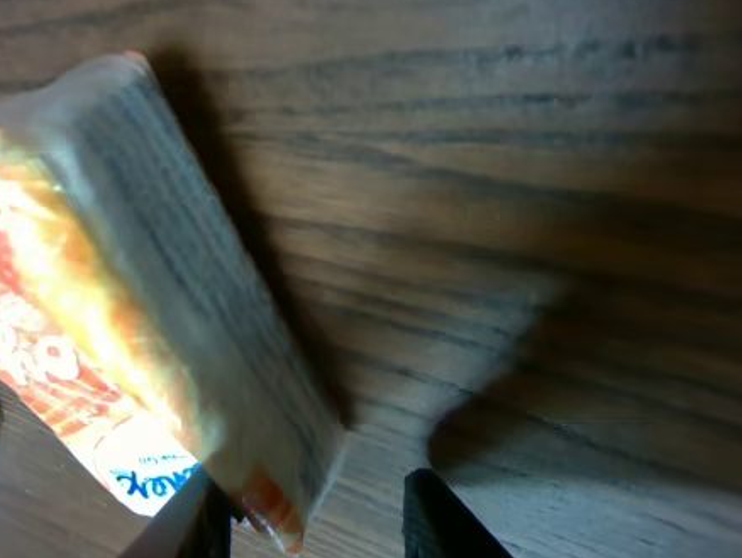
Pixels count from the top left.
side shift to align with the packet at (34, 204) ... left: 34 millimeters
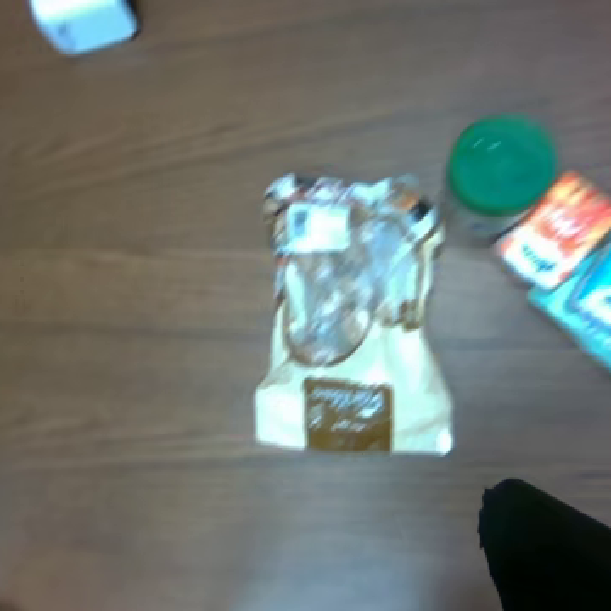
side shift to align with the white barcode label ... right: 73 millimeters
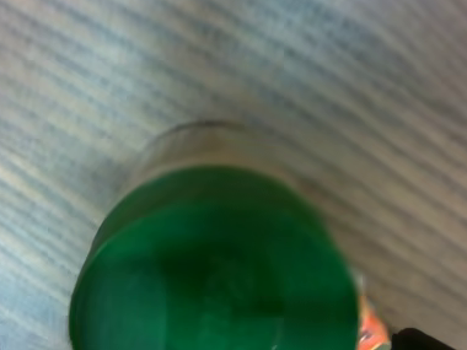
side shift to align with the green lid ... right: 3 millimeters
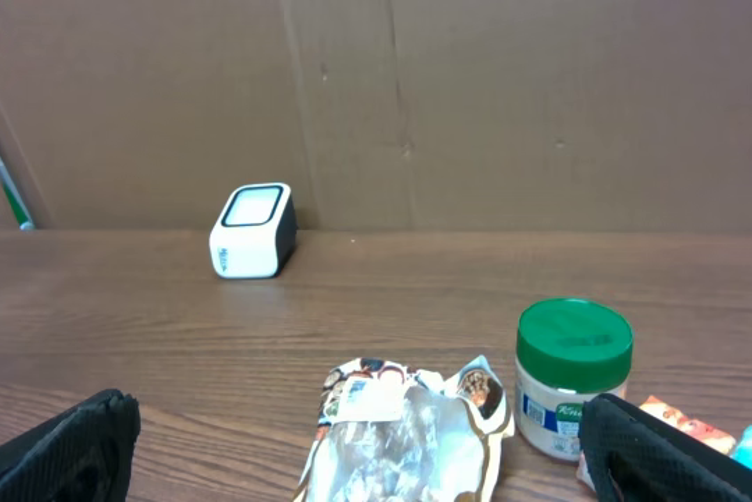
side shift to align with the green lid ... right: 122 millimeters
